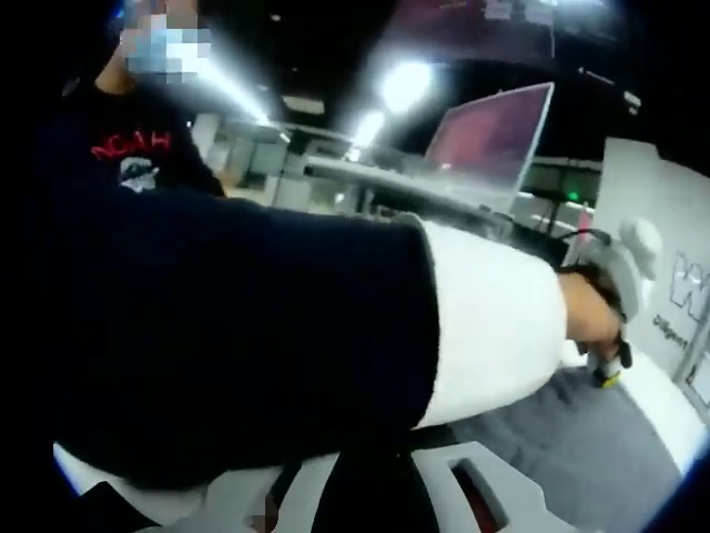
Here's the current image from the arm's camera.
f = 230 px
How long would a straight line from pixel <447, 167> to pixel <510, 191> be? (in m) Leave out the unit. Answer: 0.20
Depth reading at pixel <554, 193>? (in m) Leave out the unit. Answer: 2.48
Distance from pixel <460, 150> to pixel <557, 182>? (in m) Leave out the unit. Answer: 3.45
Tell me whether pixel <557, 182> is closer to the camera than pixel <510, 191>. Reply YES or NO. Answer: NO
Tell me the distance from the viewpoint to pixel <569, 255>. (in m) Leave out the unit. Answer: 1.70
